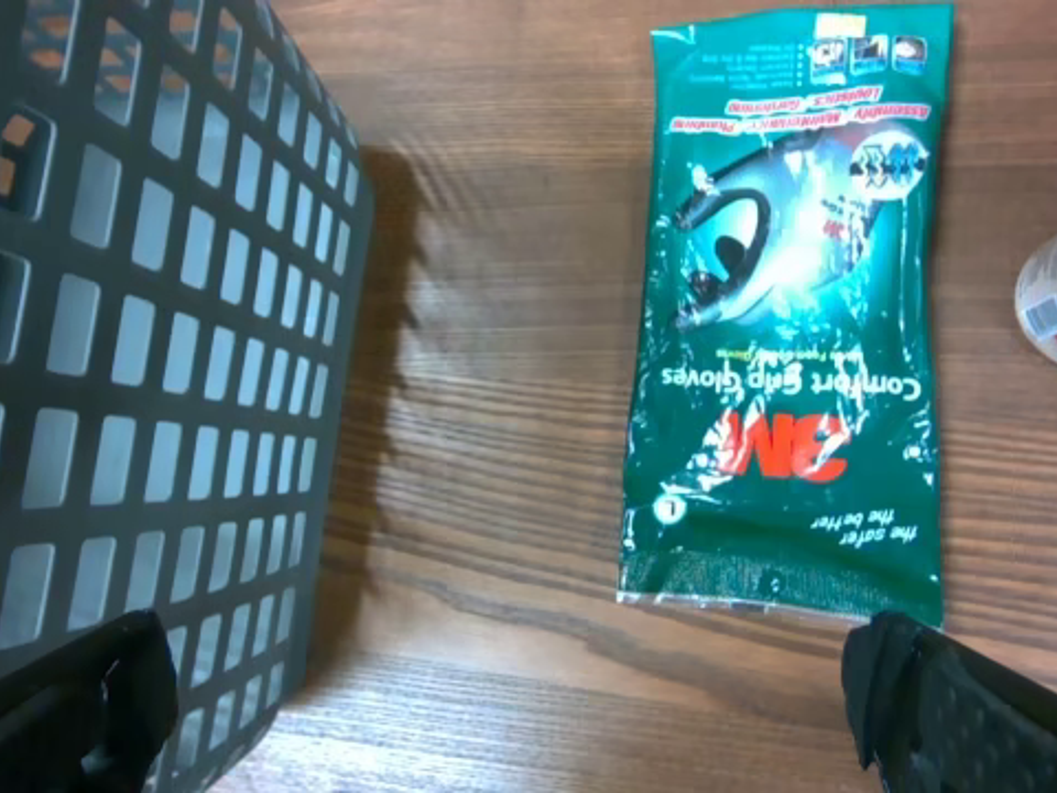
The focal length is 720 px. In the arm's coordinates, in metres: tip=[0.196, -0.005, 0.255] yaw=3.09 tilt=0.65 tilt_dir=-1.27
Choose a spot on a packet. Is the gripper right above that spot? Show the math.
Packet: at (785, 426)
Going straight down, the gripper lands at: (649, 546)
Gap right in the image ≈ 0.063 m
Gap up in the image ≈ 0.055 m
Image right, in the arm's axes = (cos(yaw), sin(yaw)) = (cos(3.09), sin(3.09)) = (-0.999, 0.052)
Image up, in the arm's axes = (-sin(yaw), cos(yaw)) = (-0.052, -0.999)
Move = gap right × image right + gap up × image up = 0.063 × (-0.999, 0.052) + 0.055 × (-0.052, -0.999) = (-0.066, -0.052) m
Goal = tip + move = (0.196, -0.005) + (-0.066, -0.052) = (0.130, -0.057) m
Length of the move = √((-0.066)² + (-0.052)²) = 0.084 m
Lined up (within 0.02 m)? 0.084 ≥ 0.02, so no
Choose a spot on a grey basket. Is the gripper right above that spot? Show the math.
Grey basket: at (100, 230)
Going straight down, the gripper lands at: (649, 546)
Gap right in the image ≈ -0.135 m
Gap up in the image ≈ 0.092 m
Image right, in the arm's axes = (cos(yaw), sin(yaw)) = (cos(3.09), sin(3.09)) = (-0.999, 0.052)
Image up, in the arm's axes = (-sin(yaw), cos(yaw)) = (-0.052, -0.999)
Move = gap right × image right + gap up × image up = -0.135 × (-0.999, 0.052) + 0.092 × (-0.052, -0.999) = (0.130, -0.099) m
Goal = tip + move = (0.196, -0.005) + (0.130, -0.099) = (0.326, -0.104) m
Length of the move = √(0.130² + (-0.099)²) = 0.163 m
Lined up (within 0.02 m)? 0.163 ≥ 0.02, so no
